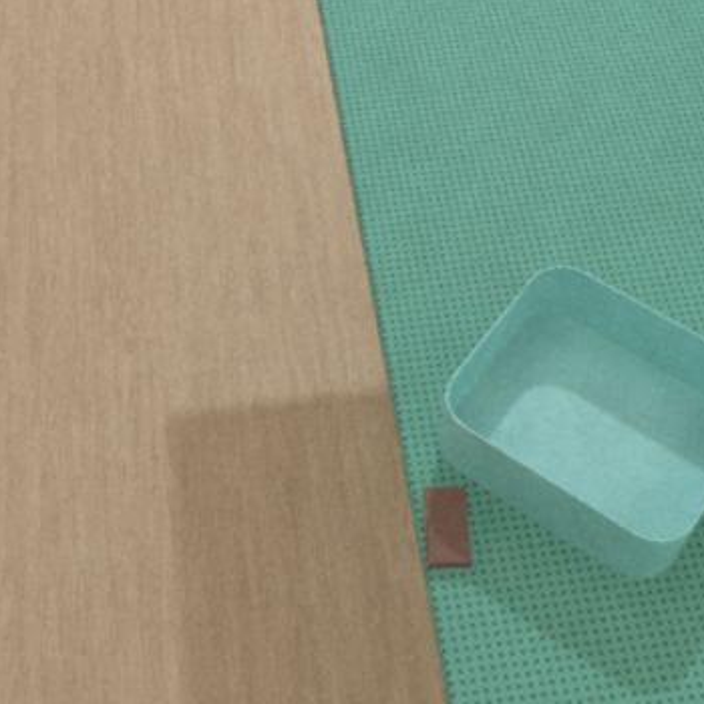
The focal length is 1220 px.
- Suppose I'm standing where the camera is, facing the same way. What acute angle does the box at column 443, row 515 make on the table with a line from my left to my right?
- approx. 89 degrees
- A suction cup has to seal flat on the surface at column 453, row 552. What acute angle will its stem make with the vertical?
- approx. 2 degrees
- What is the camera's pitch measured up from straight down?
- approx. 32 degrees
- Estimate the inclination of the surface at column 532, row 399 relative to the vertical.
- approx. 90 degrees
